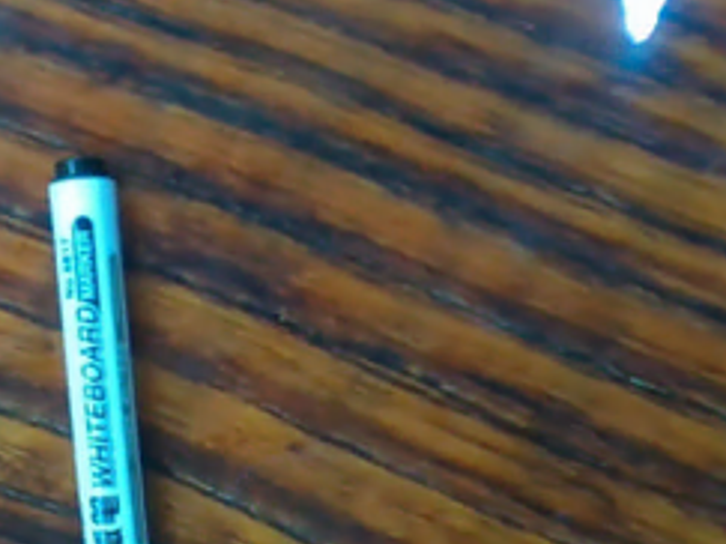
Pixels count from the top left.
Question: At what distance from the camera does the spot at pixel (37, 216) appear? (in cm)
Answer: 32.2 centimeters

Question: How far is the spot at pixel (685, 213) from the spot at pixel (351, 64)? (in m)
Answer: 0.086 meters

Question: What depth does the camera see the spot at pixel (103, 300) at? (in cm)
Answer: 30.8 centimeters

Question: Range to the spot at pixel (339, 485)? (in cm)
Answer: 31.8 centimeters

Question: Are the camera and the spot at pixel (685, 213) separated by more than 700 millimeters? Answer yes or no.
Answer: no

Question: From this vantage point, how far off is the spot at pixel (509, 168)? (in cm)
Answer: 32.6 centimeters

